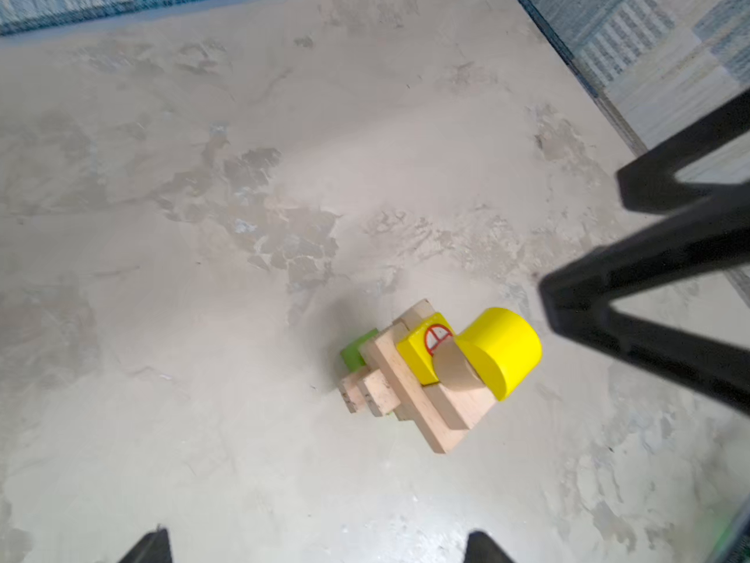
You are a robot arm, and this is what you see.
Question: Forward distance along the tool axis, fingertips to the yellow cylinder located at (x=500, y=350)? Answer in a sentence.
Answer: The approach-axis offset between the TCP and the yellow cylinder located at (x=500, y=350) is 9.2 centimetres.

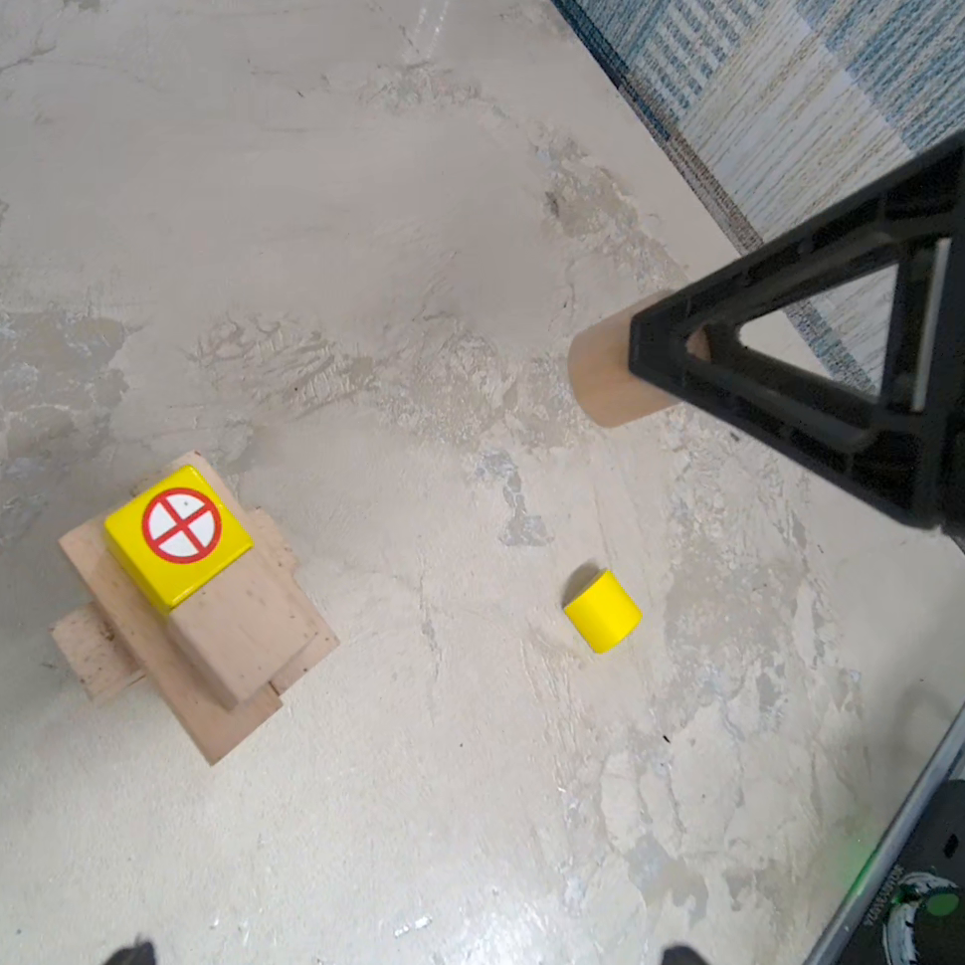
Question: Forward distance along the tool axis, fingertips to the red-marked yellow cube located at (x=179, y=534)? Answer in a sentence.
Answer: The approach-axis offset between the TCP and the red-marked yellow cube located at (x=179, y=534) is 10.4 centimetres.

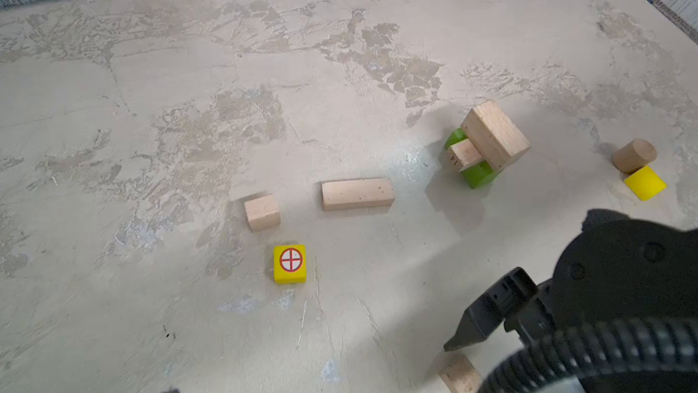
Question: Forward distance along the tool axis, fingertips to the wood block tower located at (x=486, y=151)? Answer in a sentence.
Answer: The approach-axis offset between the TCP and the wood block tower located at (x=486, y=151) is 25.5 centimetres.

